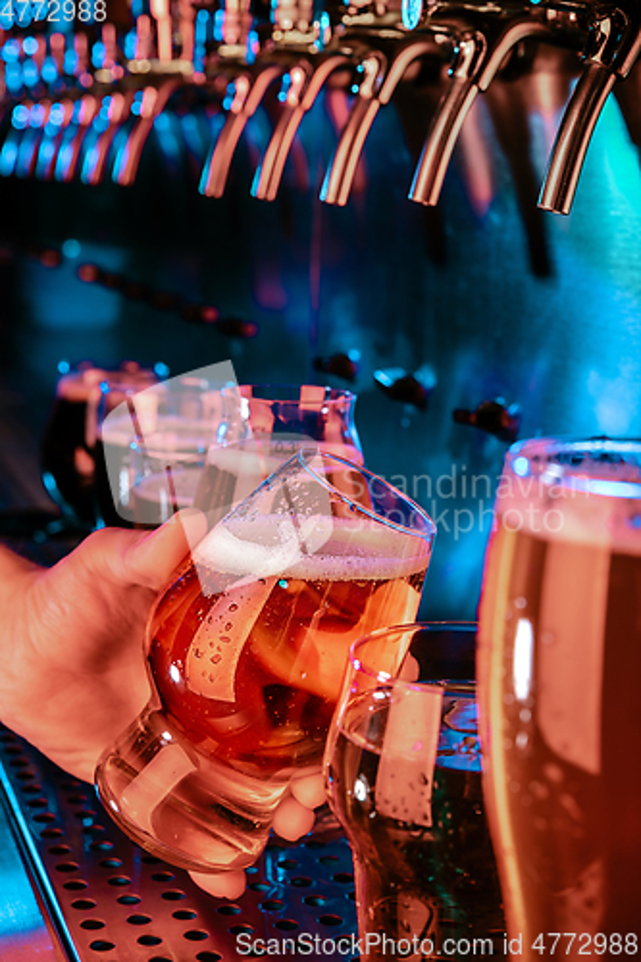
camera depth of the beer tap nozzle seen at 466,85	27 inches
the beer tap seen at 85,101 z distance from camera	47 inches
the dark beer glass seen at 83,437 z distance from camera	45 inches
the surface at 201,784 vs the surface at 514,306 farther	the surface at 514,306
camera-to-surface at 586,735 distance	17 inches
